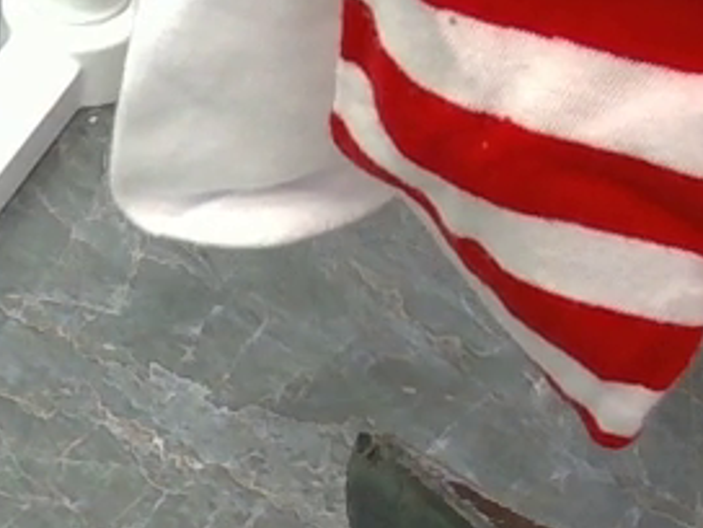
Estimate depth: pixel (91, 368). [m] 0.331
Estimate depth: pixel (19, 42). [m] 0.377
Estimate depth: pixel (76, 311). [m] 0.342
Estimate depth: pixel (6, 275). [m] 0.346
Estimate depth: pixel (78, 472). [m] 0.310
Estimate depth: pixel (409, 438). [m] 0.336
